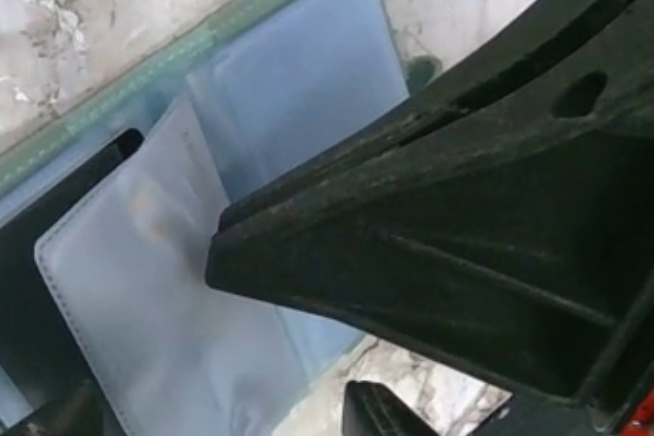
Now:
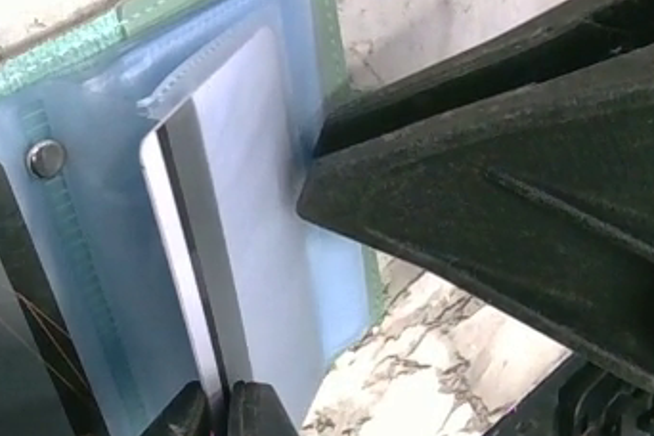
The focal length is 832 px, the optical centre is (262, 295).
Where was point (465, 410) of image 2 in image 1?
hidden
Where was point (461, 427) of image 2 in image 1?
hidden
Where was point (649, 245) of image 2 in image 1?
moved
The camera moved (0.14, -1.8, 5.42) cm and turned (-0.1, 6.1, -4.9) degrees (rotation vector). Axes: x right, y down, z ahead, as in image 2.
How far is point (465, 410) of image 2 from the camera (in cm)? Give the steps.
In image 1: hidden, so can't triangulate
Depth by eye ≈ 28.5 cm
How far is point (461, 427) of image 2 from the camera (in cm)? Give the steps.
In image 1: hidden, so can't triangulate
Depth by eye ≈ 28.7 cm
